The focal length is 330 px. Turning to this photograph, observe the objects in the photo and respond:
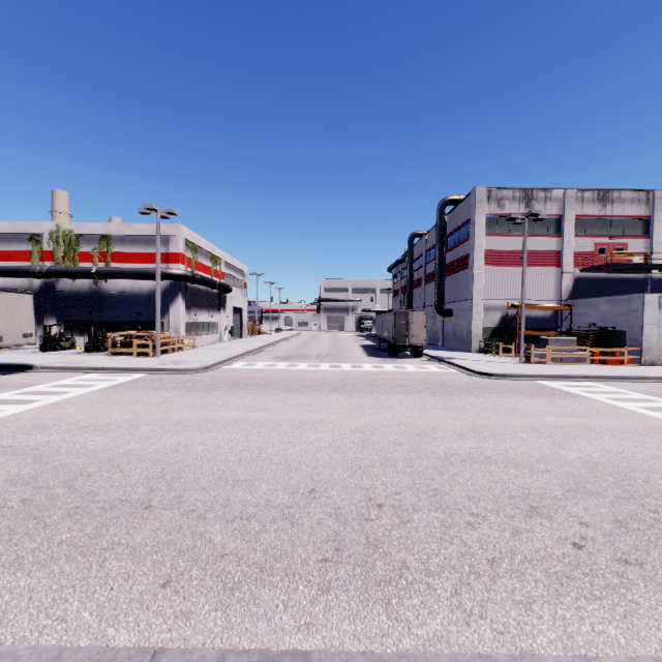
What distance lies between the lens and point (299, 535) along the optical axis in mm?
4539

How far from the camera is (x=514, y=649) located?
9.84 ft

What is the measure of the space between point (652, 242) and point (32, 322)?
154 feet

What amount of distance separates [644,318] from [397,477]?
25426 millimetres

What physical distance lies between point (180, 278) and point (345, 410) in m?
23.1

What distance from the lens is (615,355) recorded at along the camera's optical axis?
73.8 ft

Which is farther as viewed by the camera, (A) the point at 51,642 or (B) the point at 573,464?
(B) the point at 573,464

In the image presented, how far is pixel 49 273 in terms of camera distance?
2780cm

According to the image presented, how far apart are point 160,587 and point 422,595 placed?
286 centimetres

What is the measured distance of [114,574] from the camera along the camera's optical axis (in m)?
3.79

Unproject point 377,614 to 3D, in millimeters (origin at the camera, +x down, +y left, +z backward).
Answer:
(2853, -463, -3326)

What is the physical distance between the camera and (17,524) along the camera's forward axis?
4664 millimetres

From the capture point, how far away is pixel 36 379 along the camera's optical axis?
611 inches

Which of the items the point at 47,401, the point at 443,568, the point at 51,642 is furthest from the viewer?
the point at 47,401

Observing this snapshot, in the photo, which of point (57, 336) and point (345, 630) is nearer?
point (345, 630)

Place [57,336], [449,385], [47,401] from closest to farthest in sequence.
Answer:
[47,401] < [449,385] < [57,336]

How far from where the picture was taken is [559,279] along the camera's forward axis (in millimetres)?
30141

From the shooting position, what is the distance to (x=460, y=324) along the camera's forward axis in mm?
33125

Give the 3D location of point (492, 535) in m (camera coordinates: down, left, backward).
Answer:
(2.84, -2.25, -4.61)

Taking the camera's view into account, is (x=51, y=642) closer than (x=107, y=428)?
Yes

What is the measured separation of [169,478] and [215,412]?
4.44 m

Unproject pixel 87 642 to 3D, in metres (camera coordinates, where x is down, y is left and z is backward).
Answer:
(2.82, 2.20, -2.99)

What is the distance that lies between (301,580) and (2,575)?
3.39 m
